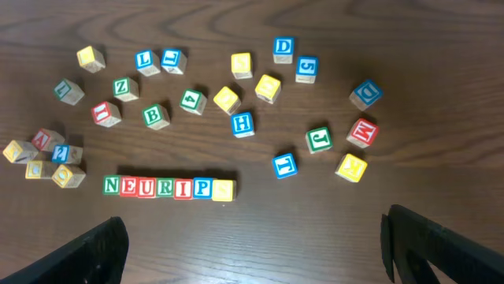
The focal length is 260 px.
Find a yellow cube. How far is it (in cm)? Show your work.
Position in the image: (226, 99)
Edge pixels: (218, 92), (237, 108)
Apparent size = sqrt((237 - 218)^2 + (108 - 92)^2) = 25 px
Actual size ≈ 3.8 cm
Distance = focal length * actual size / apparent size = 260 * 3.8 / 25 = 39.5 cm
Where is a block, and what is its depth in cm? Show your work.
Position in the image: (352, 166)
Edge pixels: (340, 162), (362, 173)
Apparent size = sqrt((362 - 340)^2 + (173 - 162)^2) = 25 px
Actual size ≈ 3.3 cm
Distance = focal length * actual size / apparent size = 260 * 3.3 / 25 = 34.3 cm
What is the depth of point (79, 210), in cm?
43.9
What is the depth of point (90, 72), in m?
0.482
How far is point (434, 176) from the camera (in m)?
0.363
